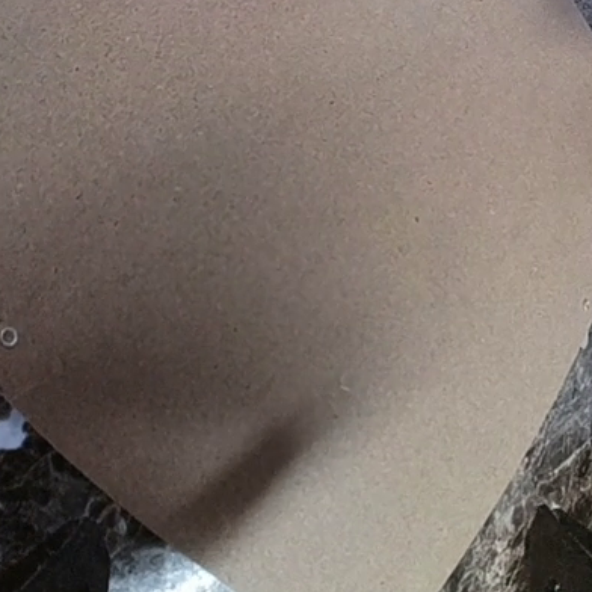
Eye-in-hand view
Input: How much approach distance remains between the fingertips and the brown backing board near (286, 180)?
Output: Estimated 7.0 cm.
